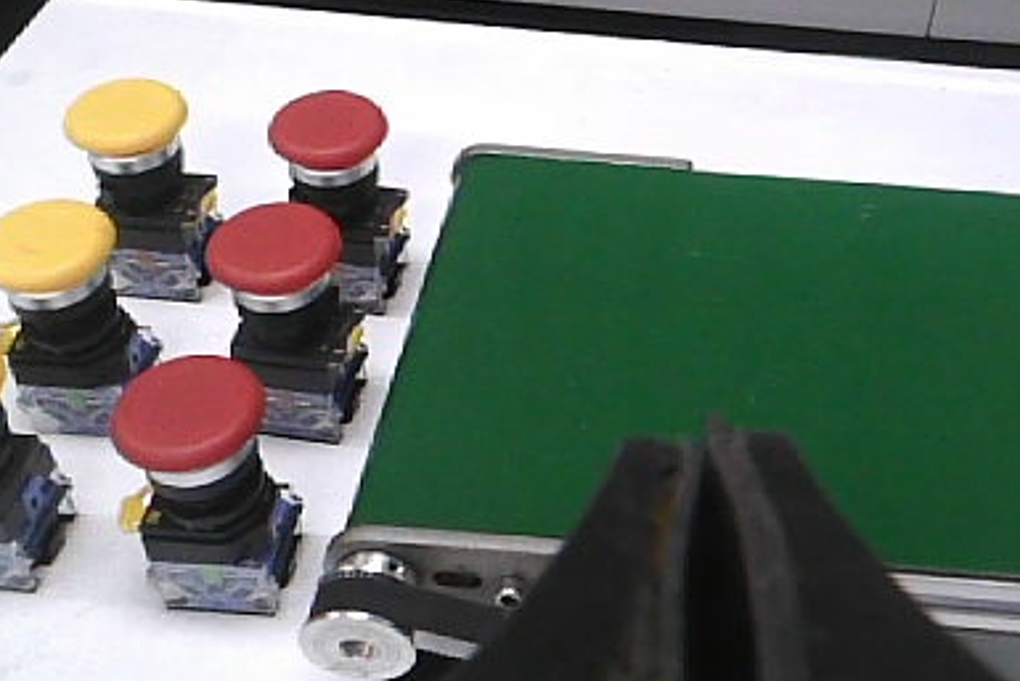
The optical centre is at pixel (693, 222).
<question>Report the vector from the camera to the red button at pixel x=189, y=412 as three numbers in inches, with axes x right, y down, z forward.</question>
<answer>-5.2, 2.0, 13.4</answer>
